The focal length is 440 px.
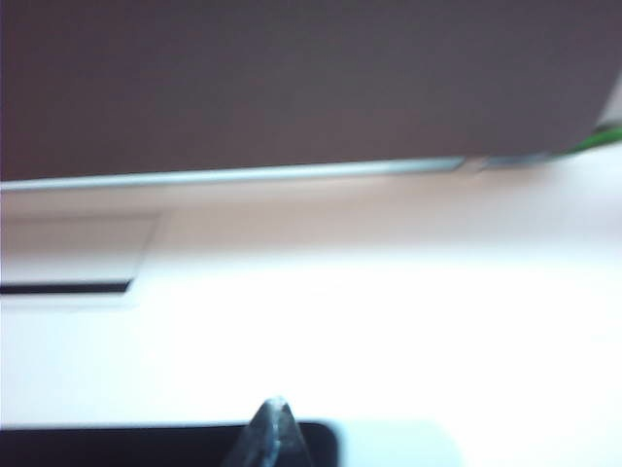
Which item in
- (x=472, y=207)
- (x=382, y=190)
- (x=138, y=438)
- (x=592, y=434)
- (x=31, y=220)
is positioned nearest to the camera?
(x=592, y=434)

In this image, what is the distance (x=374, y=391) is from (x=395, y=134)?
0.746 feet

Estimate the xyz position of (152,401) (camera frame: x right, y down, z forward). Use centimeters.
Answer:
(-12.3, 12.6, 33.1)

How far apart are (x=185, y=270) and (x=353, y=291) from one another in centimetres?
15.6

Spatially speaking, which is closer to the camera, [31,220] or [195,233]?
[195,233]

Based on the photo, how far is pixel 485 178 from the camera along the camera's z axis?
0.438 m

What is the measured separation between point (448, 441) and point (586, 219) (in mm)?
236

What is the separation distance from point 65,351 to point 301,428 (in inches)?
8.23

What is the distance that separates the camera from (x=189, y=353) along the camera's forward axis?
35.3 cm

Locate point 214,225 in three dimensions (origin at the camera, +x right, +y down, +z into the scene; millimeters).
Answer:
(-102, -7, 440)

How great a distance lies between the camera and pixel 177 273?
406 mm

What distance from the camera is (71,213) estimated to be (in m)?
0.473

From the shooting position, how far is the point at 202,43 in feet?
1.150

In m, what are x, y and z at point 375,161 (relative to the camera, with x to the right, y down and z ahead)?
(0.059, -0.071, 0.438)

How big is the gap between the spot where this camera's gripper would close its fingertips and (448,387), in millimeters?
253

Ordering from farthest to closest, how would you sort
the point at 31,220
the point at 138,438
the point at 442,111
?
the point at 31,220 > the point at 442,111 > the point at 138,438

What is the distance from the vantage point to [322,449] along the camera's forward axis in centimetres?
29.6

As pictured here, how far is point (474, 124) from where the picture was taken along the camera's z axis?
398 millimetres

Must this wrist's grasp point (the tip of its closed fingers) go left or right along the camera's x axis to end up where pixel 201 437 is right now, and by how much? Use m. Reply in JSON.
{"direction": "left", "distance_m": 0.071}

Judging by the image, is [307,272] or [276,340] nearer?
[276,340]

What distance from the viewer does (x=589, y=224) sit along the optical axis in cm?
39.0

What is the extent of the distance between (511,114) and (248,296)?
0.914ft

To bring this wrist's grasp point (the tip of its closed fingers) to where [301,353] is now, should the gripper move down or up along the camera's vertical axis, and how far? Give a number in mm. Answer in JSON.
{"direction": "down", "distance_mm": 57}

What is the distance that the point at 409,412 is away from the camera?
1.009 ft

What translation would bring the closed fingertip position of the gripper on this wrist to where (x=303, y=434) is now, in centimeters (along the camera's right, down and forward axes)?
(0.0, 10.1, 20.8)

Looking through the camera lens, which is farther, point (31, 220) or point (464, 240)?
point (31, 220)

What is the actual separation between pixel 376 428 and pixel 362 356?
0.052 m
